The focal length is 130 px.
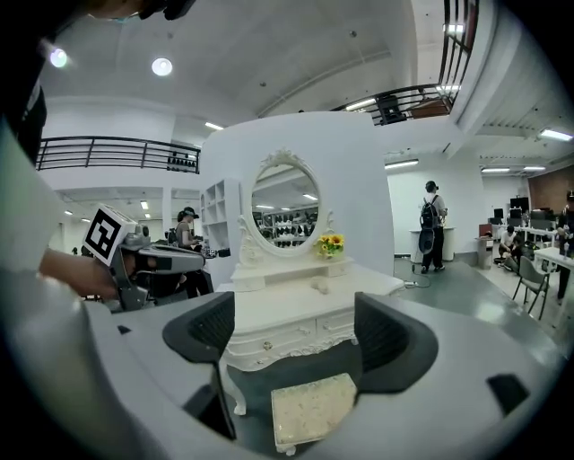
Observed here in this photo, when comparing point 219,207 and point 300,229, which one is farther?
point 219,207

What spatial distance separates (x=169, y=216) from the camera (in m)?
2.531

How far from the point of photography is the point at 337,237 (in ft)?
2.454

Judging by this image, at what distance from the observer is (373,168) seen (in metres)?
0.864

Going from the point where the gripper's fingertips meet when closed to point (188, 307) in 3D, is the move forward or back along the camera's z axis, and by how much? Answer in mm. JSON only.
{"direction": "back", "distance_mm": 54}

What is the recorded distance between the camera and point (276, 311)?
18.64 inches

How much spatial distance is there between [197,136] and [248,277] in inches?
194.17

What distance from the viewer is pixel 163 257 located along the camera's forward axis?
15.4cm

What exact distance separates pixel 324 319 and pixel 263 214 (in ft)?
2.129

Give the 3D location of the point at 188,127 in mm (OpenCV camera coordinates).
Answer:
(-3050, -3069, 2996)

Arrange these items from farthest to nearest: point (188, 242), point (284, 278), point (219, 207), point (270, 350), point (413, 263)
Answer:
point (413, 263) → point (219, 207) → point (188, 242) → point (284, 278) → point (270, 350)

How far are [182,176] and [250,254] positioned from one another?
10.989 feet

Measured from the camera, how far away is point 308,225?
87.4 cm

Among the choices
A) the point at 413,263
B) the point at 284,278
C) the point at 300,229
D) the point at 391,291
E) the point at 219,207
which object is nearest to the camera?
the point at 391,291

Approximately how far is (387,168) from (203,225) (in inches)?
154.25

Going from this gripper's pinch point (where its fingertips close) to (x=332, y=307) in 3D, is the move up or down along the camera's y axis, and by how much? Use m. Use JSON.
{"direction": "down", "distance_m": 0.247}

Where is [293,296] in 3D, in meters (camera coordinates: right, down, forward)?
(0.021, 0.311, 0.576)

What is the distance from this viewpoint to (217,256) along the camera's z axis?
1.669 meters

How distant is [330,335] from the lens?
47.1 cm

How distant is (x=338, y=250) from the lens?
0.734 metres

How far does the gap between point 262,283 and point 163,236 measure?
10.503 feet

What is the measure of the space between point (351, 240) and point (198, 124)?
5169 millimetres

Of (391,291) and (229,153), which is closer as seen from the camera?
(391,291)

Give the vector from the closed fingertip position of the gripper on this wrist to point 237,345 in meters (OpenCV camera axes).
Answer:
(-0.171, 0.348, 0.257)

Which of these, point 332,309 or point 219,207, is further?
point 219,207

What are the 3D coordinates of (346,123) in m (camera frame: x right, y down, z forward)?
(0.474, -0.864, 0.911)

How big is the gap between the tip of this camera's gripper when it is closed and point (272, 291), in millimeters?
605
